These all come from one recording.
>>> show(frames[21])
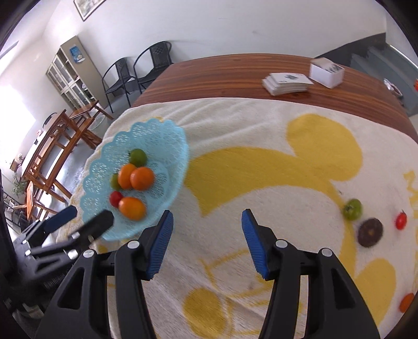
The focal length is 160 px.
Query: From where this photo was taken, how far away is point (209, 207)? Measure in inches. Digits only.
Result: 8.3
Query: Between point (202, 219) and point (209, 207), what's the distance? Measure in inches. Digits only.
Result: 0.7
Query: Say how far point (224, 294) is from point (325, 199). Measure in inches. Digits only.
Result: 6.9
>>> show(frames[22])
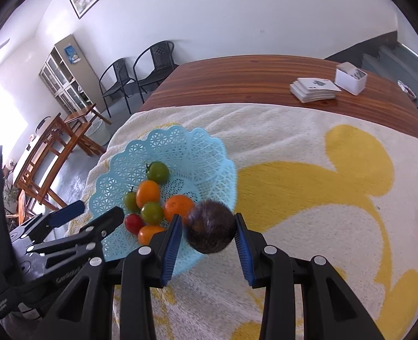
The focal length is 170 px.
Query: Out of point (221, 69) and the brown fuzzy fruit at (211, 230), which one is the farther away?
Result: point (221, 69)
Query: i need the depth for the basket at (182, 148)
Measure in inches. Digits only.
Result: 10.0
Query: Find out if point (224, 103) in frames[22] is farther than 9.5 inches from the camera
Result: yes
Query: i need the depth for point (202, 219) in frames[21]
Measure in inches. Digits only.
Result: 8.0
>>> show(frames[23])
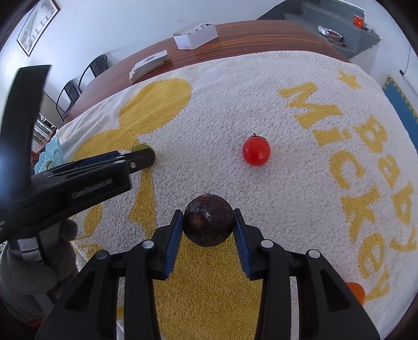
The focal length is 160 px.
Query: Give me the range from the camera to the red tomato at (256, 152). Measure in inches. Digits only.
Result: 5.4
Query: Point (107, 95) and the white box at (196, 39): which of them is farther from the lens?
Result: point (107, 95)
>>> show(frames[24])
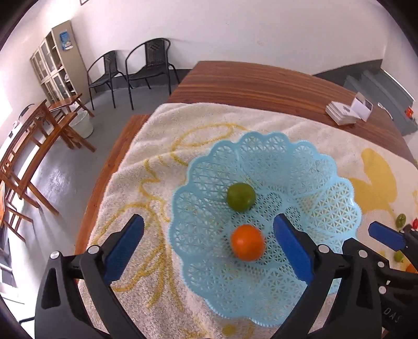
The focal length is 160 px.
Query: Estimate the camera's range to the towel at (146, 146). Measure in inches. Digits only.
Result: 10.3
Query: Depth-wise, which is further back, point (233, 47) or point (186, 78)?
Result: point (233, 47)
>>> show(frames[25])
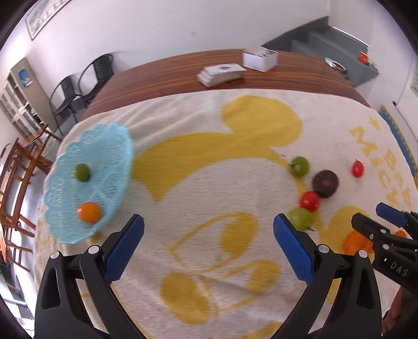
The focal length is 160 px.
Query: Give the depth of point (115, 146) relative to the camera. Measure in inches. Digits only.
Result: 9.8
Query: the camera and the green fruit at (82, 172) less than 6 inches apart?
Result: no
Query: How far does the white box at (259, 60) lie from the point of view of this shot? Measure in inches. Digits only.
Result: 14.0
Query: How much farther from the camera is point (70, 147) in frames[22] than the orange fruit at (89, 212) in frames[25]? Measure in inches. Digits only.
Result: 43.1
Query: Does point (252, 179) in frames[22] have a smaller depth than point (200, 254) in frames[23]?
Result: no
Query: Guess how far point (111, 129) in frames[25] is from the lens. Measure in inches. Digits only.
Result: 9.5
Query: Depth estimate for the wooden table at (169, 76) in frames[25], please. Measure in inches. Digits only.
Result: 16.7
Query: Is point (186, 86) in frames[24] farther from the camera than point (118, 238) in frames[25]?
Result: yes
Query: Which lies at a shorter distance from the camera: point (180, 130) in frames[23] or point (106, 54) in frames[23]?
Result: point (180, 130) in frames[23]
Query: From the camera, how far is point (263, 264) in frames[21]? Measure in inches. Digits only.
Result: 2.7
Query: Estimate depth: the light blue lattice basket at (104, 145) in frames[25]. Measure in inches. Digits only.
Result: 10.1
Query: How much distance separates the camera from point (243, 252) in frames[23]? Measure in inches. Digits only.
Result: 3.0
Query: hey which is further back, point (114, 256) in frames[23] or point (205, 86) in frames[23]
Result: point (205, 86) in frames[23]
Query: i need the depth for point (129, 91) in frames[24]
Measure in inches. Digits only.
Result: 63.5
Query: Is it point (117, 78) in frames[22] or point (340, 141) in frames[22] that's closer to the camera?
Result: point (340, 141) in frames[22]
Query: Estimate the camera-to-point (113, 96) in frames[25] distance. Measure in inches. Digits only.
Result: 16.6
